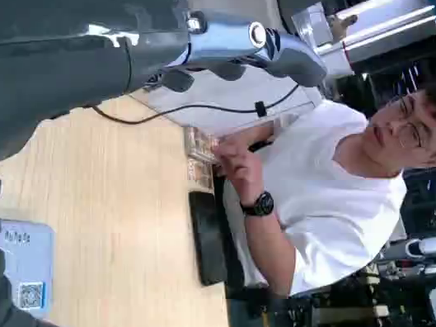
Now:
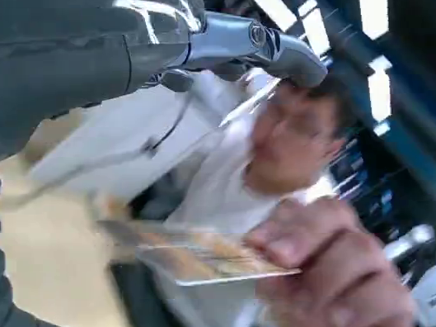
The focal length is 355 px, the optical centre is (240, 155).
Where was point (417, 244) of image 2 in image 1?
out of view
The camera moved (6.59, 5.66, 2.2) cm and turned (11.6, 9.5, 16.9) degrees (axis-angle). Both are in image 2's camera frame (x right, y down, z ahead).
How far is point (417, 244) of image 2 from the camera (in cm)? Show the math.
Same point in image 1: out of view, so can't triangulate
Depth: about 180.8 cm
